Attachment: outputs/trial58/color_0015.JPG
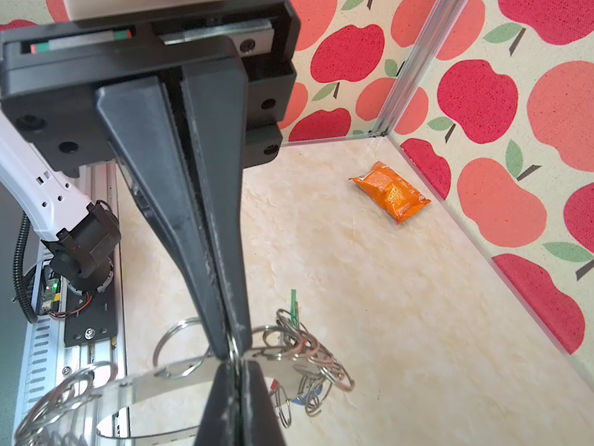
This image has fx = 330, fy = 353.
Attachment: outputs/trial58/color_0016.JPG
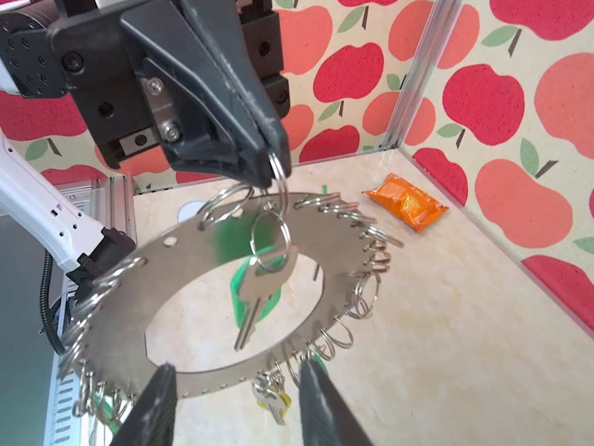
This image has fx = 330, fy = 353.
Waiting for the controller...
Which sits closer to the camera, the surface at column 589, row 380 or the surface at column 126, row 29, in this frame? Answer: the surface at column 126, row 29
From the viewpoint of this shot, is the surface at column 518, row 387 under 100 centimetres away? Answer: yes
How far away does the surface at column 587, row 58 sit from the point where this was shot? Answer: 60.1 centimetres
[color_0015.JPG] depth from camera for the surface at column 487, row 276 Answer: 73.2 centimetres
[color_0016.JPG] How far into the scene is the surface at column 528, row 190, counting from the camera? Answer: 72.7 centimetres
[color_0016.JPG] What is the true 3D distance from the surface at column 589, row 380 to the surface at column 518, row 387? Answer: 11.7 centimetres
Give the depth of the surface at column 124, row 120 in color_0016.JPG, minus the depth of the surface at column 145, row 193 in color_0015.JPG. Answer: 4.8 centimetres
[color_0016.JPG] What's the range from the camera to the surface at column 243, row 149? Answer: 9.3 centimetres
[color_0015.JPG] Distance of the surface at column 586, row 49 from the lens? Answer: 59.5 centimetres
